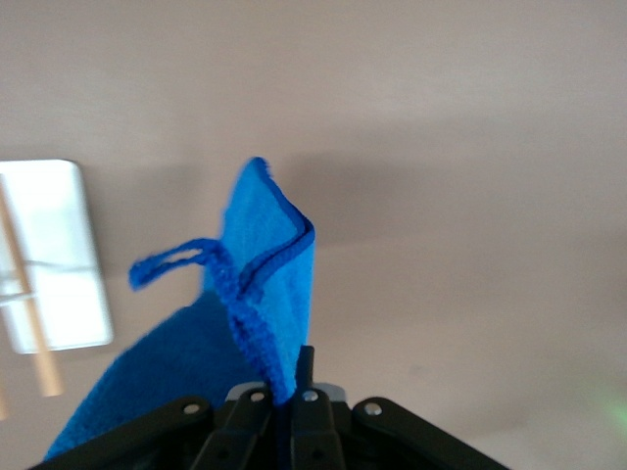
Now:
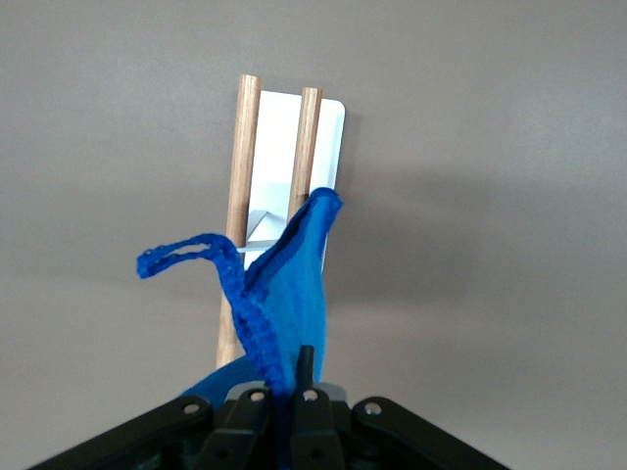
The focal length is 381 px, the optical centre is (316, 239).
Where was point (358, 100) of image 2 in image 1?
[88, 155]
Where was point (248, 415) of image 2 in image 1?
on the gripper
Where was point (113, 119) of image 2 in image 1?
out of view
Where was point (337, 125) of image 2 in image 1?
[75, 180]
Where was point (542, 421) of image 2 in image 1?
[328, 370]
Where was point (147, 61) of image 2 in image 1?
out of view
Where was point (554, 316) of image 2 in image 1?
hidden
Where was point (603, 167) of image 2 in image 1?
[307, 171]
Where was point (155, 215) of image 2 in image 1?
out of view
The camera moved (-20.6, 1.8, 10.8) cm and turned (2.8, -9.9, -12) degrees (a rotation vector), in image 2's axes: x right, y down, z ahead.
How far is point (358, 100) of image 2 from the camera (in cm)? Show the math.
In image 1: (88, 155)
Lens distortion: small
Without the rotation = (88, 155) rotated by (-2.8, 9.9, 12) degrees = (189, 145)
Shift in x = 189 − 358 = -169 px
Pixels from centre = 189 − 316 = -127 px
Depth = (focal length × move right − pixels from centre × move ahead) / shift = (381 × (-20.6) − (-127) × 10.8) / (-169) = (-7848.6 − (-1371.6)) / (-169) = -6477 / (-169) = 38.3 cm
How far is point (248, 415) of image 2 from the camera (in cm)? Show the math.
In image 1: it moves with the camera, so can't triangulate
Estimated depth ≈ 10.9 cm
